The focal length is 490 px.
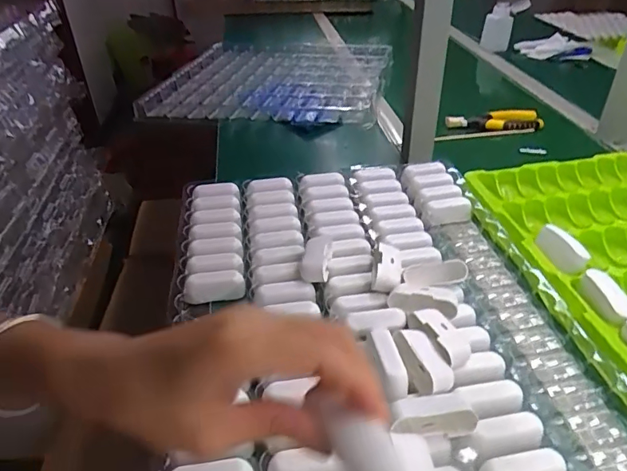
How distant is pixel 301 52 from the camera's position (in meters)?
1.189

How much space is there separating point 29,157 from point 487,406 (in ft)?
2.816

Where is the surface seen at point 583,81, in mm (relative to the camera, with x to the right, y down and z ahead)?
(638, -363, 1148)

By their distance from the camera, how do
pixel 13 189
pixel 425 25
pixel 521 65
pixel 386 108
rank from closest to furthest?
pixel 425 25 → pixel 13 189 → pixel 386 108 → pixel 521 65

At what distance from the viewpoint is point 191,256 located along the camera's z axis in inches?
21.76

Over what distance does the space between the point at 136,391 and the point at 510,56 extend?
1235 millimetres

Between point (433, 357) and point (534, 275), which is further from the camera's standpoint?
point (534, 275)

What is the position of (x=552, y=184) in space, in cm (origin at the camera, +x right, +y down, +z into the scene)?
(34.3, -7.4, 69.8)

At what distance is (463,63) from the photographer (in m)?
1.204

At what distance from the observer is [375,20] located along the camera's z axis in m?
1.748

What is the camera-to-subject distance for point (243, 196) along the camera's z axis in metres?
0.648

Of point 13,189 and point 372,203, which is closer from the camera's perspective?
point 372,203

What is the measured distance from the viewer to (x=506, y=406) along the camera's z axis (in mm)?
388

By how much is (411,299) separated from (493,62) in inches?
39.11

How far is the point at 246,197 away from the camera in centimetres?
64.6

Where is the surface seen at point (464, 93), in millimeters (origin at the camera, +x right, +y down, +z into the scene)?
(399, -375, 1280)

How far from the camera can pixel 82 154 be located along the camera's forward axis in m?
1.154

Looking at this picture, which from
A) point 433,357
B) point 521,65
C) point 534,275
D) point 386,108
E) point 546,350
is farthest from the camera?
point 521,65

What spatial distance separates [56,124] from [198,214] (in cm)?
57.7

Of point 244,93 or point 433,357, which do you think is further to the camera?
point 244,93

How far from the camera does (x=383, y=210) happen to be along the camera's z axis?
2.010ft

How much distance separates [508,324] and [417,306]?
0.107 meters

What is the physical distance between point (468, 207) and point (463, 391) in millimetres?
291
